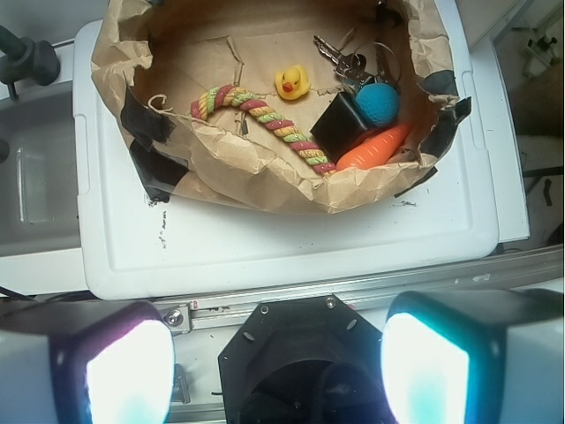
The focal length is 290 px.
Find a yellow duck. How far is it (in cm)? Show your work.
Pixel: (293, 84)
Edges: (276, 89), (308, 77)
Size in the image = sqrt((308 - 276)^2 + (89 - 77)^2) = 34 px
True size: about 3.2 cm
Distance from the camera = focal length * true size / size in the image = 290 * 3.2 / 34 = 27.3 cm
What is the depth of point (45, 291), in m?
0.288
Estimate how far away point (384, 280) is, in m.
0.274
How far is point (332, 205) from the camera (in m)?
0.186
